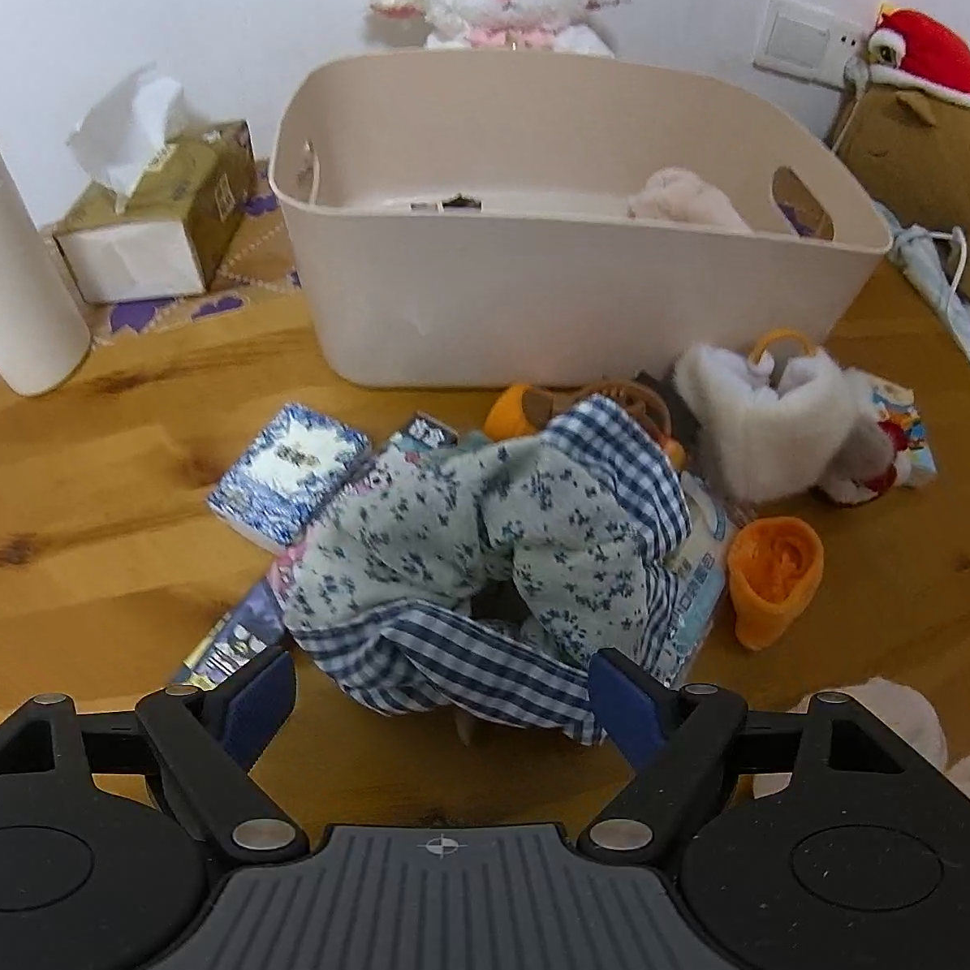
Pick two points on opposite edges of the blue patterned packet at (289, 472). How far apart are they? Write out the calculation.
Real size ~ 6.7 cm
Edge pixels: (236, 530), (337, 421)
Apparent size = sqrt((337 - 236)**2 + (530 - 421)**2) = 149 px
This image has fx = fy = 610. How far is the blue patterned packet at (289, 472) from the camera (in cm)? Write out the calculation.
Depth = focal length * real size / apparent size = 610 * 6.7 / 149 = 27.4 cm
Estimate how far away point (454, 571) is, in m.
0.18
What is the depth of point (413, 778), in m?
0.22
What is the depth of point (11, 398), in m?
0.31
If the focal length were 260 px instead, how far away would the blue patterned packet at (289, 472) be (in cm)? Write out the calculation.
Depth = focal length * real size / apparent size = 260 * 6.7 / 149 = 11.7 cm
